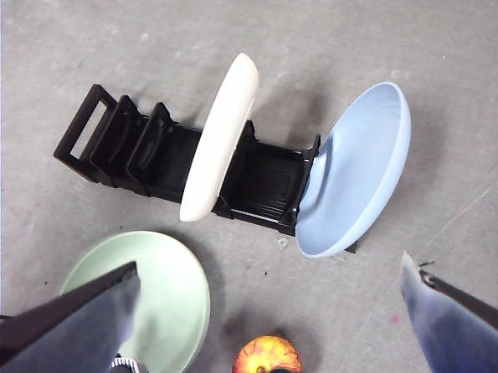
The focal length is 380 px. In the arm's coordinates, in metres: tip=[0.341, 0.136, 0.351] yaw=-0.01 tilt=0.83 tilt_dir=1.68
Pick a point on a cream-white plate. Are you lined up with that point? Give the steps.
Cream-white plate: pixel (222, 138)
Going straight down, the gripper lands at: (309, 348)
Offset right in the picture ≈ -0.066 m
Offset up in the picture ≈ 0.162 m
Picture right, in the arm's axes = (cos(yaw), sin(yaw)) = (cos(-0.01), sin(-0.01)) = (1.000, -0.010)
Picture up, in the arm's axes = (-sin(yaw), cos(yaw)) = (0.010, 1.000)
Move = offset right · picture right + offset up · picture up = -0.066 · (1.000, -0.010) + 0.162 · (0.010, 1.000) = (-0.064, 0.163) m
New position = tip + move = (0.341, 0.136) + (-0.064, 0.163) = (0.277, 0.299) m
Distance to move = √((-0.064)² + 0.163²) = 0.175 m
Lined up (within 0.02 m)? 0.175 ≥ 0.02, so no
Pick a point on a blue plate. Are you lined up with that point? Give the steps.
Blue plate: pixel (356, 167)
Going straight down, the gripper lands at: (309, 348)
Offset right in the picture ≈ 0.062 m
Offset up in the picture ≈ 0.186 m
Picture right, in the arm's axes = (cos(yaw), sin(yaw)) = (cos(-0.01), sin(-0.01)) = (1.000, -0.010)
Picture up, in the arm's axes = (-sin(yaw), cos(yaw)) = (0.010, 1.000)
Move = offset right · picture right + offset up · picture up = 0.062 · (1.000, -0.010) + 0.186 · (0.010, 1.000) = (0.064, 0.185) m
New position = tip + move = (0.341, 0.136) + (0.064, 0.185) = (0.405, 0.321) m
Distance to move = √(0.064² + 0.185²) = 0.196 m
Lined up (within 0.02 m)? 0.196 ≥ 0.02, so no
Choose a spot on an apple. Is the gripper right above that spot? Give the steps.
Apple: pixel (264, 360)
Going straight down, the gripper lands at: (309, 348)
Offset right in the picture ≈ -0.042 m
Offset up in the picture ≈ -0.016 m
Picture right, in the arm's axes = (cos(yaw), sin(yaw)) = (cos(-0.01), sin(-0.01)) = (1.000, -0.010)
Picture up, in the arm's axes = (-sin(yaw), cos(yaw)) = (0.010, 1.000)
Move = offset right · picture right + offset up · picture up = -0.042 · (1.000, -0.010) + (-0.016) · (0.010, 1.000) = (-0.042, -0.016) m
New position = tip + move = (0.341, 0.136) + (-0.042, -0.016) = (0.299, 0.120) m
Distance to move = √((-0.042)² + (-0.016)²) = 0.045 m
Lined up (within 0.02 m)? 0.045 ≥ 0.02, so no
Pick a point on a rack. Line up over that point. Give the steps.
Rack: pixel (151, 150)
Going straight down, the gripper lands at: (309, 348)
Offset right in the picture ≈ -0.211 m
Offset up in the picture ≈ 0.255 m
Picture right, in the arm's axes = (cos(yaw), sin(yaw)) = (cos(-0.01), sin(-0.01)) = (1.000, -0.010)
Picture up, in the arm's axes = (-sin(yaw), cos(yaw)) = (0.010, 1.000)
Move = offset right · picture right + offset up · picture up = -0.211 · (1.000, -0.010) + 0.255 · (0.010, 1.000) = (-0.208, 0.257) m
New position = tip + move = (0.341, 0.136) + (-0.208, 0.257) = (0.133, 0.393) m
Distance to move = √((-0.208)² + 0.257²) = 0.331 m
Lined up already (within 0.02 m)? 0.331 ≥ 0.02, so no
